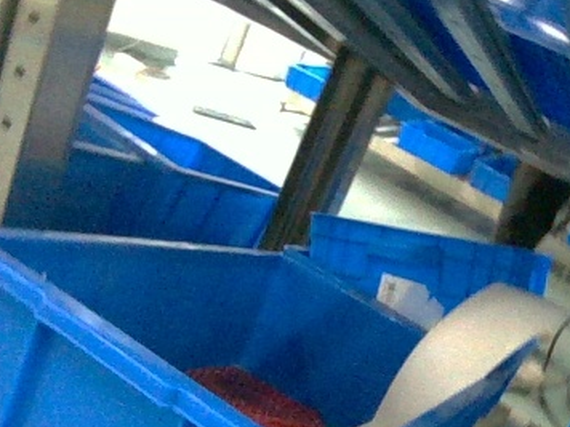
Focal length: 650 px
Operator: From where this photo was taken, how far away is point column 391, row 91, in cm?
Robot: About 110.8 centimeters.
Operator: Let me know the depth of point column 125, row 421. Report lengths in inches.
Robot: About 15.6 inches.
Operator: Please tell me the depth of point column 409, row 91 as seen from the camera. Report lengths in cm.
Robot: About 104.0 centimeters.
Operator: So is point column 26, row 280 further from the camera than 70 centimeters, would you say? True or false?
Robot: False.
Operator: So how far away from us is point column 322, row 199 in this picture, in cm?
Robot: About 118.2 centimeters.
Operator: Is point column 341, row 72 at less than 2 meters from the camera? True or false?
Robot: True.
